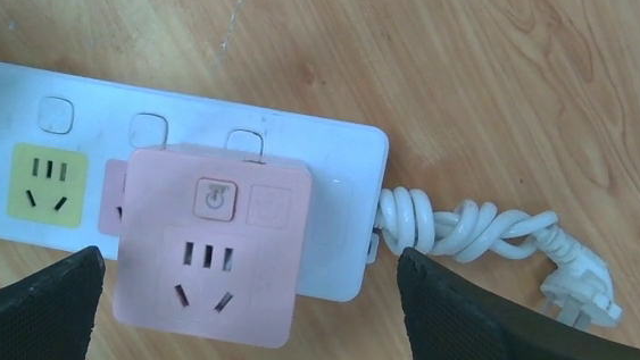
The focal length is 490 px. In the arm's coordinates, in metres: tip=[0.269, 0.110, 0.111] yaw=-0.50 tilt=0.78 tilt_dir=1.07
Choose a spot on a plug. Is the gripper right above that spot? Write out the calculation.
Plug: at (214, 207)
Going straight down, the gripper lands at: (249, 256)
Gap right in the picture ≈ -0.010 m
Gap up in the picture ≈ 0.015 m
Picture right, in the arm's axes = (cos(yaw), sin(yaw)) = (cos(-0.50), sin(-0.50)) = (0.878, -0.479)
Picture up, in the arm's axes = (-sin(yaw), cos(yaw)) = (0.479, 0.878)
Move = gap right × picture right + gap up × picture up = -0.010 × (0.878, -0.479) + 0.015 × (0.479, 0.878) = (-0.002, 0.018) m
New position = tip + move = (0.269, 0.110) + (-0.002, 0.018) = (0.267, 0.128) m
Distance to move = √((-0.002)² + 0.018²) = 0.018 m
Lined up (within 0.02 m)? 0.018 < 0.02, so yes
